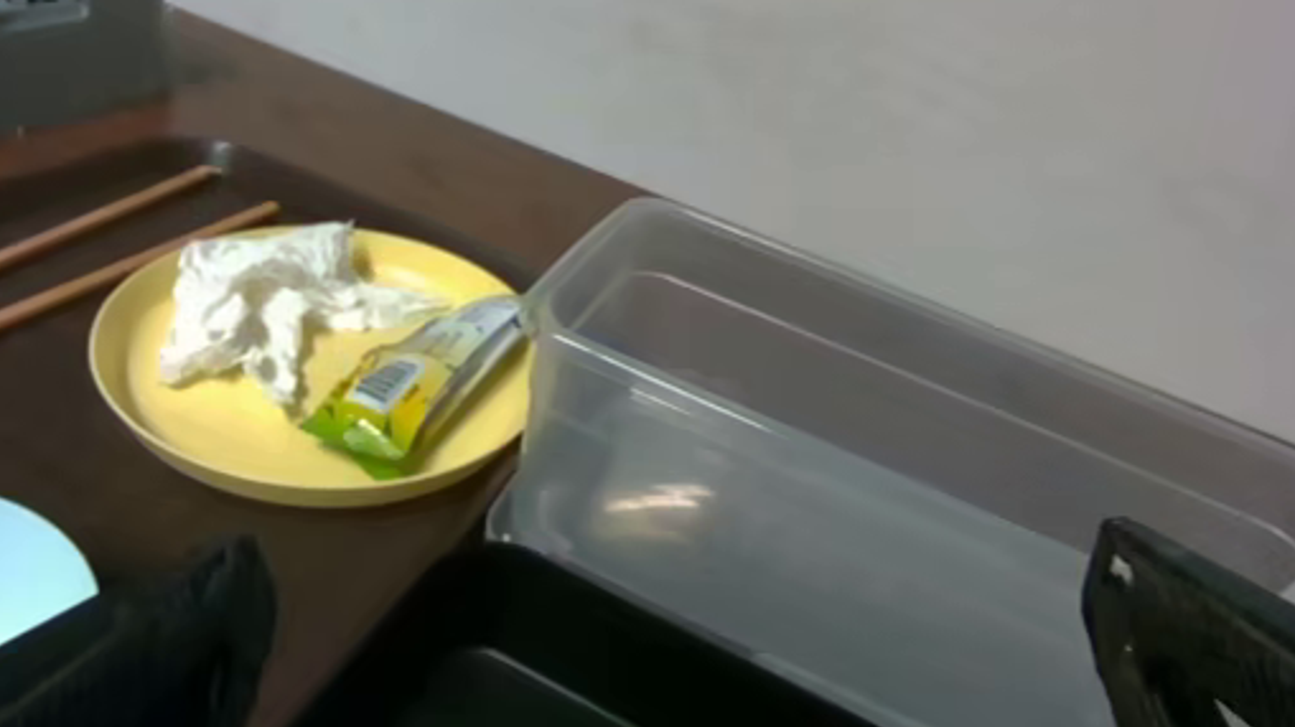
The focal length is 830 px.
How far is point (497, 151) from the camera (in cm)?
63.1
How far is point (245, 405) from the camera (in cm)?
33.0
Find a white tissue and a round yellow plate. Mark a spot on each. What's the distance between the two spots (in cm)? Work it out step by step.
White tissue: at (265, 285), depth ~ 36.1 cm
Round yellow plate: at (214, 428), depth ~ 31.4 cm
Difference across the image ~ 5.5 cm
Depth difference = 36.1 - 31.4 = 4.7 cm
Distance = sqrt(difference across the image**2 + depth difference**2) = sqrt(5.5**2 + 4.7**2) = 7.2 cm
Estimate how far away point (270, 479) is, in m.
0.287
